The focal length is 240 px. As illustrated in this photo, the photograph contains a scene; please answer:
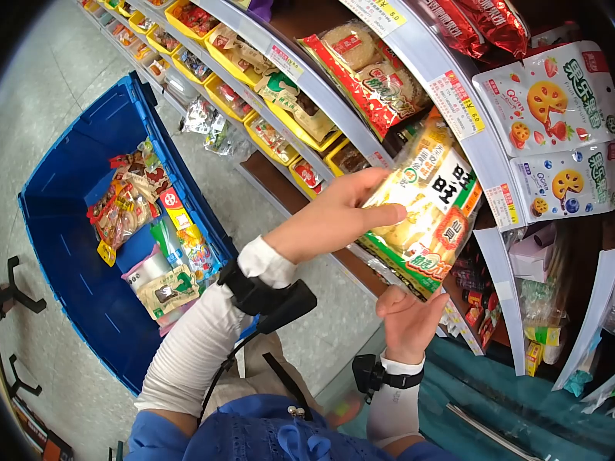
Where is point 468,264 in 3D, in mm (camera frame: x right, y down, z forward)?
(388, 80, 468)

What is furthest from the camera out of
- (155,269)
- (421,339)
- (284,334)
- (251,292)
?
(284,334)

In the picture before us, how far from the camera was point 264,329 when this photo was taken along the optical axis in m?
0.239

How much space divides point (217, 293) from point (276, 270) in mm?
59

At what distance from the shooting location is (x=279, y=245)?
0.194m

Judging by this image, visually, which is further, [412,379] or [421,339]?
[412,379]

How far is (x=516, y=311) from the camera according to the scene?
1.059 feet

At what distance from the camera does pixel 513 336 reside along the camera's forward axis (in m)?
0.374

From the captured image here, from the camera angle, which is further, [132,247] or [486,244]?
[132,247]

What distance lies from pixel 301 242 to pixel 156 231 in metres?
0.525

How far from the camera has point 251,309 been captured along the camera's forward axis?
0.203 meters

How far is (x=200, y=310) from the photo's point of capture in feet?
0.631

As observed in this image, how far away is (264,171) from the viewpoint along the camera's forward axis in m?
0.877

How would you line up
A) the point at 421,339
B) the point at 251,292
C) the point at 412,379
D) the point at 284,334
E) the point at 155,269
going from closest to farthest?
the point at 251,292, the point at 421,339, the point at 412,379, the point at 155,269, the point at 284,334

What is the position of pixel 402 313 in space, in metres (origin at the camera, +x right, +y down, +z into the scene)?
(0.125, 0.109, 0.279)

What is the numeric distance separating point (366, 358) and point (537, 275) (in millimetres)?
308

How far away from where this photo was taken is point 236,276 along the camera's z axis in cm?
19.1

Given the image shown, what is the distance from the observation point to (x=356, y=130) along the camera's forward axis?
0.316 metres

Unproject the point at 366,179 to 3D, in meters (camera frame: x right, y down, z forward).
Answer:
(0.056, -0.050, 0.220)

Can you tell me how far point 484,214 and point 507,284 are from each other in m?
0.167

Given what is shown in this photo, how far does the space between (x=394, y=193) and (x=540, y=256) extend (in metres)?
0.261

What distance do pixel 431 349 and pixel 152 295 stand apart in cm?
127.7

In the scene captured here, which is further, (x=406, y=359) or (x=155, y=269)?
(x=155, y=269)
